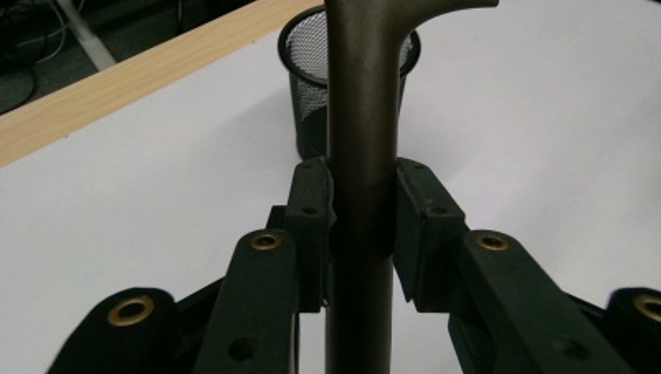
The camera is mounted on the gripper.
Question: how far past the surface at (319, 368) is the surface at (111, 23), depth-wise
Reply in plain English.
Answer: It's 132.4 centimetres deeper.

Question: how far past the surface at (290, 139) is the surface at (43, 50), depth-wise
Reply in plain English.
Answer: It's 111.1 centimetres deeper.

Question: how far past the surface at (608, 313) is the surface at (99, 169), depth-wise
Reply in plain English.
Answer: It's 23.7 centimetres deeper.

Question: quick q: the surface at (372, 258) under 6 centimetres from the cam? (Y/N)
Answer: N

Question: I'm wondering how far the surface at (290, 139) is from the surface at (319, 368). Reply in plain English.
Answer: Somewhere around 18.1 centimetres.

